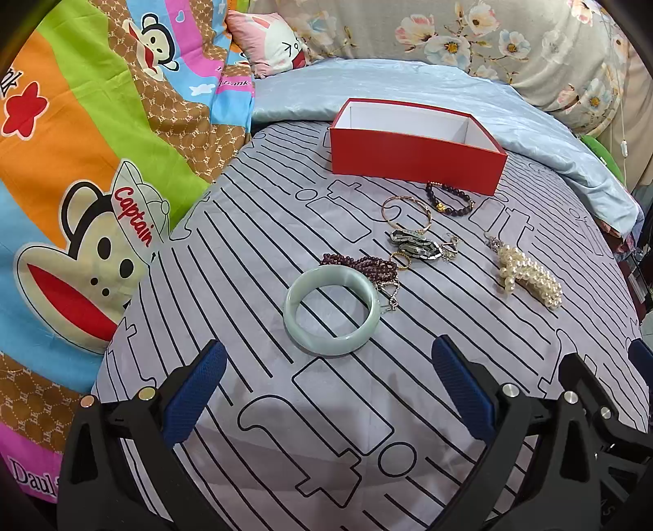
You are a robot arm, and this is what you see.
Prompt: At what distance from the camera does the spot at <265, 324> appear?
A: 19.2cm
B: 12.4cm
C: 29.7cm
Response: A

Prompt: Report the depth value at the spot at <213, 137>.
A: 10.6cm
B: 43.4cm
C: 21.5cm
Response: B

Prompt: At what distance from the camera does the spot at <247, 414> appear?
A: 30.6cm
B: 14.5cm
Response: B

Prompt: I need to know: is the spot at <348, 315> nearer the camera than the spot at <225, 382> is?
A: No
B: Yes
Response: A

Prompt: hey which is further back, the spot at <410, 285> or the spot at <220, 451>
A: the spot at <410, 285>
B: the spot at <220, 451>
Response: A

